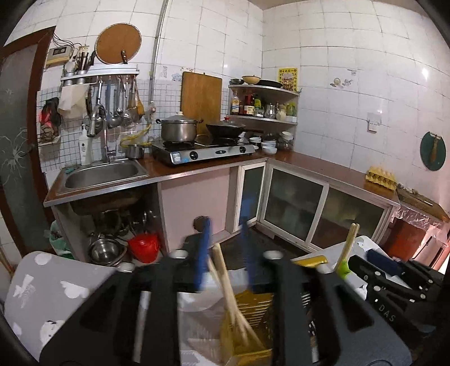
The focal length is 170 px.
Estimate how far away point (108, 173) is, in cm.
82.9
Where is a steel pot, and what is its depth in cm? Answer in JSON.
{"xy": [177, 129], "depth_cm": 101.7}
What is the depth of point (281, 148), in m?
1.759
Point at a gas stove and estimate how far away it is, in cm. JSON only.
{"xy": [205, 147], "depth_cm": 108.6}
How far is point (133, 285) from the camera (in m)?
0.060
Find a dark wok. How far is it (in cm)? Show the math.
Pixel: (225, 130)
Opposite edges: (208, 130), (243, 130)
Apparent span = 243 - 208 = 35 px
Real span ≈ 27.2 cm
Distance = focal length × real span / apparent span = 170 × 27.2 / 35 = 132.1 cm
